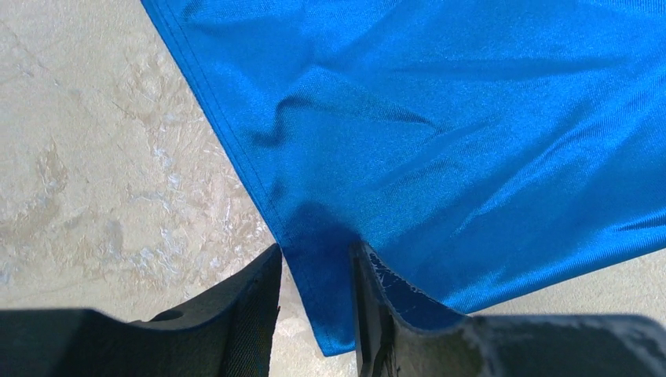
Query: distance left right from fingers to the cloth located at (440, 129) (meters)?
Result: 0.049 to the right
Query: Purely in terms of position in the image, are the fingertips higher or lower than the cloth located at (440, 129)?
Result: lower
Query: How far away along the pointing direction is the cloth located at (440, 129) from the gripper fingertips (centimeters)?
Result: 2.9
